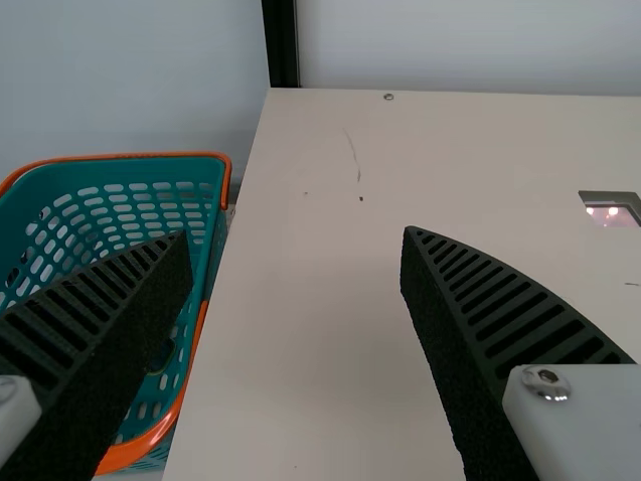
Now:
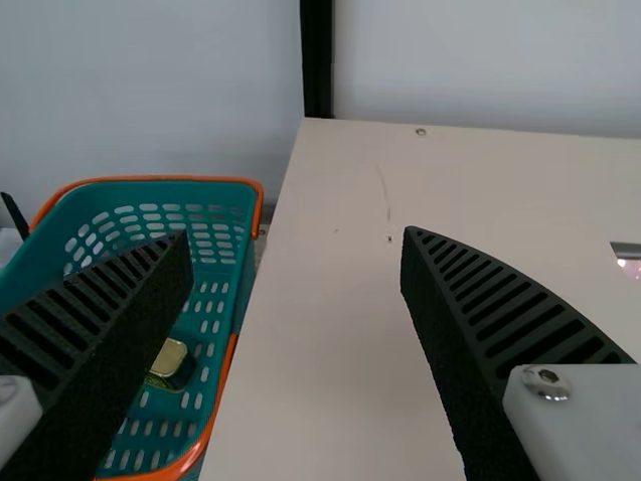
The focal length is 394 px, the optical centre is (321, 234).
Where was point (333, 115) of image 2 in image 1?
[300, 83]
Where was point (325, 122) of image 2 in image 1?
[292, 91]
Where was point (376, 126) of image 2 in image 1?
[345, 93]
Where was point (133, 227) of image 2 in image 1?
[99, 210]
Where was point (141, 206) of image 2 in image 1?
[106, 187]
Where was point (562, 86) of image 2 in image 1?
[527, 46]
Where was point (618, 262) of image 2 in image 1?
[587, 210]
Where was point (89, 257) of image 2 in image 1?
[52, 241]
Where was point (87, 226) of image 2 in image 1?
[48, 209]
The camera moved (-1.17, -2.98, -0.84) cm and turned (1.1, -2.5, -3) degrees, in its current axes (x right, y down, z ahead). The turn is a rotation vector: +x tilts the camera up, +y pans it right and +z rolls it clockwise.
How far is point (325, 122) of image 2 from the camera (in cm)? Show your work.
Match in image 1: (292, 91)
Lens distortion: small
With the camera's turn undone = (292, 91) rotated by (-1.1, 2.5, 3) degrees = (317, 99)
Disparity in y = 99 − 122 = -23 px
Pixels from centre = 99 − 234 = -135 px
Depth = (focal length × move down − pixels from centre × move ahead) ÷ disparity = (394 × (-2.98) − (-135) × (-0.84)) ÷ (-23) = (-1174.12 − 113.4) ÷ (-23) = -1287.52 ÷ (-23) = 56.0 cm
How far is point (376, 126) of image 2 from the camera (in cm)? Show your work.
Match in image 1: (345, 93)
Lens distortion: small
With the camera's turn undone = (345, 93) rotated by (-1.1, 2.5, 3) degrees = (369, 103)
Disparity in y = 103 − 126 = -23 px
Pixels from centre = 103 − 234 = -131 px
Depth = (focal length × move down − pixels from centre × move ahead) ÷ disparity = (394 × (-2.98) − (-131) × (-0.84)) ÷ (-23) = (-1174.12 − 110.04) ÷ (-23) = -1284.16 ÷ (-23) = 55.8 cm
